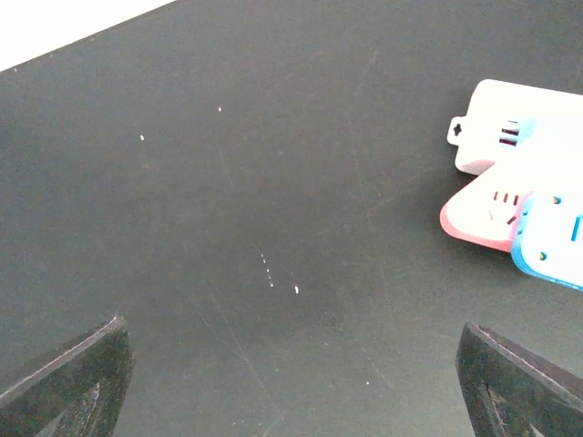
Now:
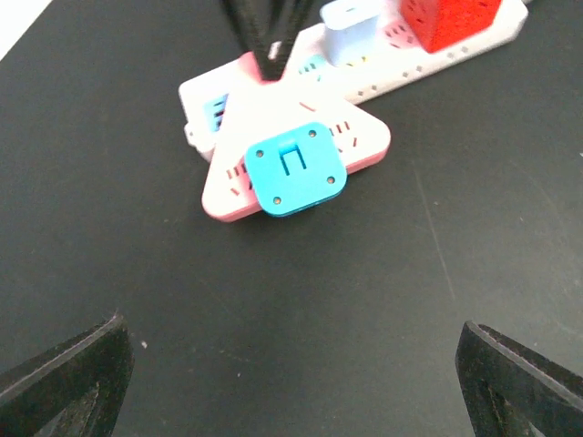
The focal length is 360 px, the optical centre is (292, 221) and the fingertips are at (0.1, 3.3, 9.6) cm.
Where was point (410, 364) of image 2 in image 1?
out of view
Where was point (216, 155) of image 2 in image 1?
[490, 171]
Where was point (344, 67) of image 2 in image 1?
out of view
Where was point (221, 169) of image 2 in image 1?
[490, 187]
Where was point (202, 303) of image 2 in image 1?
[369, 293]
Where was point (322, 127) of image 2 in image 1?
out of view
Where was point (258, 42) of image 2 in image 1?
out of view
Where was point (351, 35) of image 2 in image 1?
out of view
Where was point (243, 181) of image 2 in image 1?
[507, 211]
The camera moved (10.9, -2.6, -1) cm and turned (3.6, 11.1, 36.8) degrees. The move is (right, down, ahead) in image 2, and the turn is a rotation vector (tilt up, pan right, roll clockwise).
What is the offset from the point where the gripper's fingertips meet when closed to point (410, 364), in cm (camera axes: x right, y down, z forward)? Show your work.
Same point in image 1: out of view, so can't triangulate
Depth by eye ~ 24.6 cm
Right of the camera = (x - centre x) * depth / focal length = (410 - 292) * 24.6 / 360 = 8.1 cm
Down from the camera = (y - centre y) * depth / focal length = (364 - 221) * 24.6 / 360 = 9.8 cm
From the fingertips = (right, down, depth) - fingertips = (8.1, 9.8, 24.6) - (0.1, 3.3, 9.6) = (8.0, 6.5, 15.0) cm
Would closing now pinch that exact spot? no
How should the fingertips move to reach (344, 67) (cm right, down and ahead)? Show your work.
Same point in image 1: out of view, so can't triangulate
Depth by eye ~ 30.4 cm
Right of the camera = (x - centre x) * depth / focal length = (344 - 292) * 30.4 / 360 = 4.4 cm
Down from the camera = (y - centre y) * depth / focal length = (67 - 221) * 30.4 / 360 = -13.0 cm
From the fingertips = (right, down, depth) - fingertips = (4.4, -13.0, 30.4) - (0.1, 3.3, 9.6) = (4.3, -16.3, 20.8) cm
Would closing now pinch that exact spot? no
